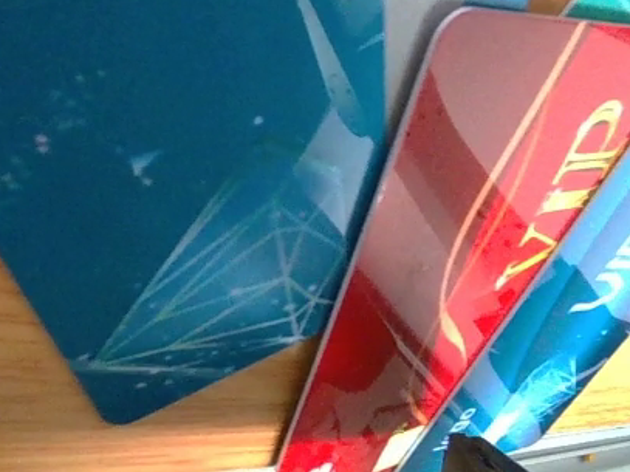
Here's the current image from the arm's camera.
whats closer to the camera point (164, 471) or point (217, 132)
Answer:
Point (217, 132), by the look of it.
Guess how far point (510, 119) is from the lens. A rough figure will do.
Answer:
Roughly 7 cm from the viewpoint.
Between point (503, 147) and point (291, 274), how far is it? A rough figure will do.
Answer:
Approximately 3 cm.
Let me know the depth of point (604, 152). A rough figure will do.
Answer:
Depth: 9 cm.
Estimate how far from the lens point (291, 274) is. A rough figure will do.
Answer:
Around 7 cm.
